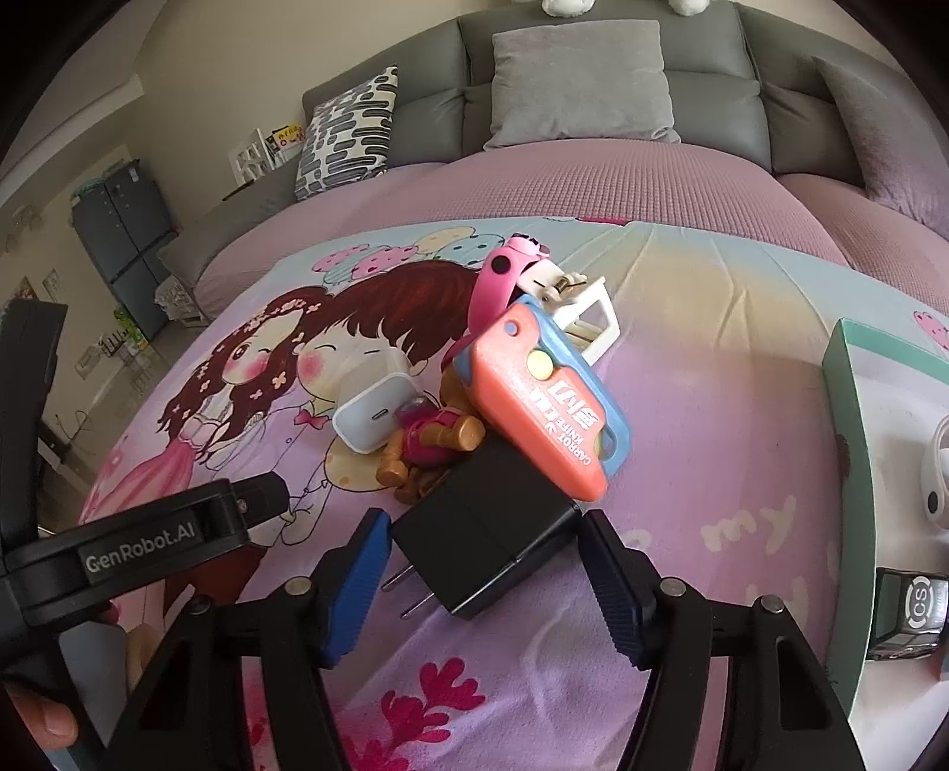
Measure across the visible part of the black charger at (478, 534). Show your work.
True span ≈ 4.9 cm
Edge pixels: (426, 584), (543, 474)
Span in pixels = √((543 - 426)² + (584 - 474)²) = 161 px
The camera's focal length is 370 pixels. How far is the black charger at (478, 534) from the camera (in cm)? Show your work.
Depth = focal length · true span / span in pixels = 370 · 4.9 / 161 = 11.3 cm
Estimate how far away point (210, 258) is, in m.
0.89
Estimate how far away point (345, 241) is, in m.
0.41
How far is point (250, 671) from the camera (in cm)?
10.7
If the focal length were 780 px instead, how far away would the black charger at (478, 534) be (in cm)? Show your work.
Depth = focal length · true span / span in pixels = 780 · 4.9 / 161 = 23.7 cm
